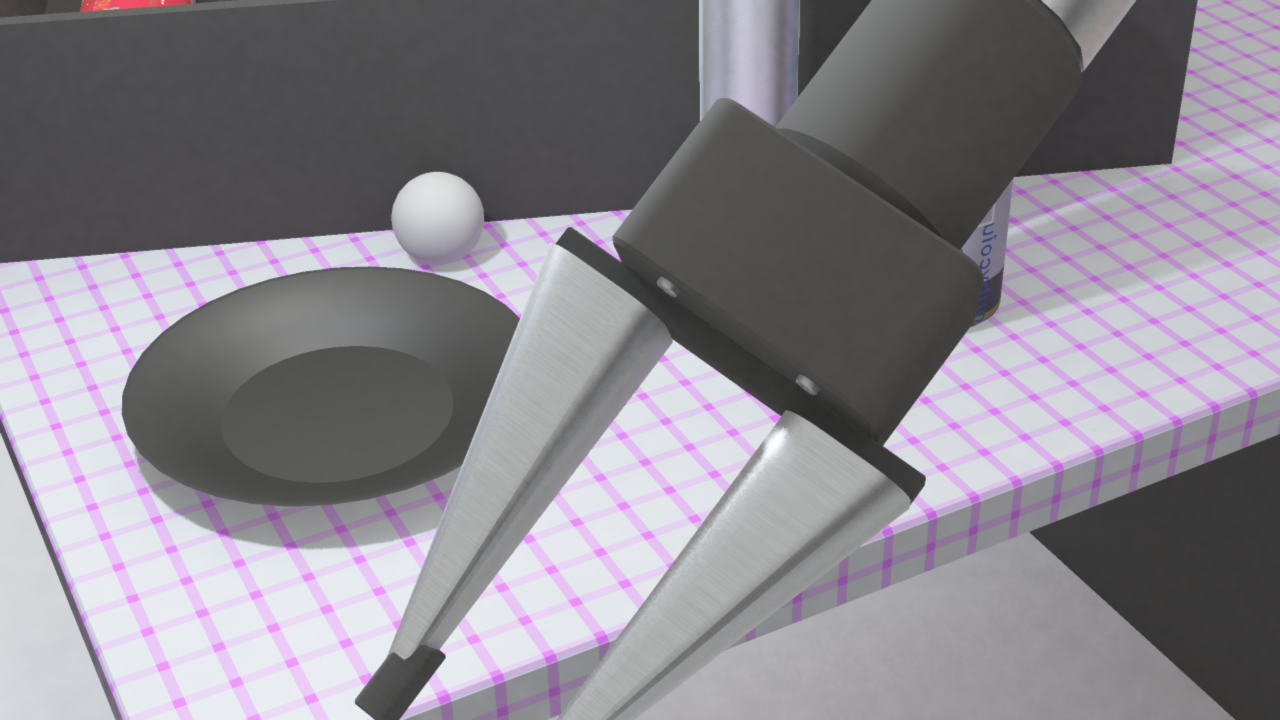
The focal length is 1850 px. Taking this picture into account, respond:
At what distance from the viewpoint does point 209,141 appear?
2.800ft

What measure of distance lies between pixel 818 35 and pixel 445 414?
10.24 inches

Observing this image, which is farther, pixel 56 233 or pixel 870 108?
pixel 56 233

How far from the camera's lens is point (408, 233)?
842 millimetres

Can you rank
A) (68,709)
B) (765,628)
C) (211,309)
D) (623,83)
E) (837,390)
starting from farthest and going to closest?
(68,709), (623,83), (211,309), (765,628), (837,390)

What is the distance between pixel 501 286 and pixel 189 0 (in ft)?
0.972

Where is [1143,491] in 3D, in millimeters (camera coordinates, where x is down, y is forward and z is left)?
(132, 1852, -505)

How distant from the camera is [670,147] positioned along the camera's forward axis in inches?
34.91

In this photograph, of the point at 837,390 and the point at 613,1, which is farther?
the point at 613,1

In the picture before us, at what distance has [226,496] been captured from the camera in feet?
2.265

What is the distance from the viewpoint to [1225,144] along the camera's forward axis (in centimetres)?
94.5

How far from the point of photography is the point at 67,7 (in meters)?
1.112

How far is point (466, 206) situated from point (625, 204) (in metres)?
0.093

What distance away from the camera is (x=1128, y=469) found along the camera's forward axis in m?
0.751

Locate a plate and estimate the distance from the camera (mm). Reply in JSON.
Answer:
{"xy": [319, 386], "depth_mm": 779}

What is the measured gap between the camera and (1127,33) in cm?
88.4

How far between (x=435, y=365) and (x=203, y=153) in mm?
166

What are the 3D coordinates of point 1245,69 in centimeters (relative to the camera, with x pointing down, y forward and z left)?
(-16.0, 101.5, -33.3)
